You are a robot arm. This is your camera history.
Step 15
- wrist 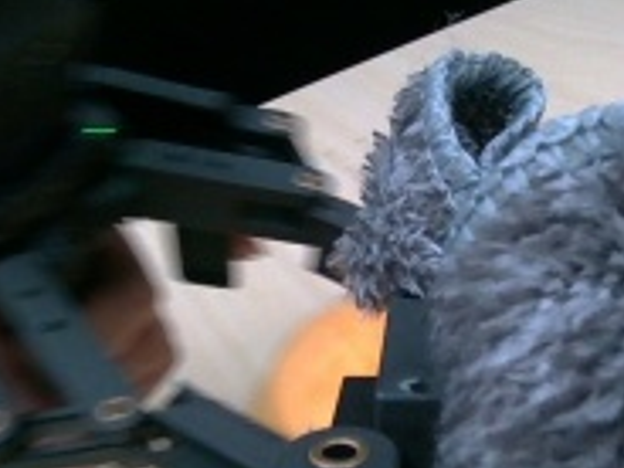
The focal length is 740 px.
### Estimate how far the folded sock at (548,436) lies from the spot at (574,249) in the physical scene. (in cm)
1.9

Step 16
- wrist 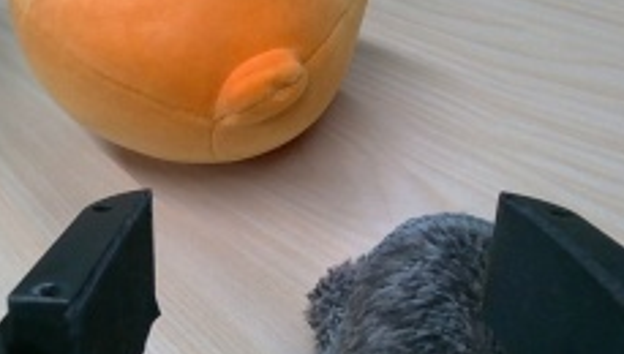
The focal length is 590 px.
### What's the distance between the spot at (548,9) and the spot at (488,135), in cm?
10.7

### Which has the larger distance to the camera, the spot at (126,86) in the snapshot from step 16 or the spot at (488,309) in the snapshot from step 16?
spot at (126,86) in the snapshot from step 16

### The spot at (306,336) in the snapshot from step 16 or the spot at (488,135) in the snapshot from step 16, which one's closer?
spot at (306,336) in the snapshot from step 16

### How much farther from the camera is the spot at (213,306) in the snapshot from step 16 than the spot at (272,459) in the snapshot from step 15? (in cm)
5.7

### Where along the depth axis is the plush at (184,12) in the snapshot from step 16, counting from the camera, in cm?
19.2

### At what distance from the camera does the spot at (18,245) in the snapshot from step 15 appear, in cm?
18.4

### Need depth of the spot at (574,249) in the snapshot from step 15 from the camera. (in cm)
7.0

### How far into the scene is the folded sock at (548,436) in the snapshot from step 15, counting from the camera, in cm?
6.3

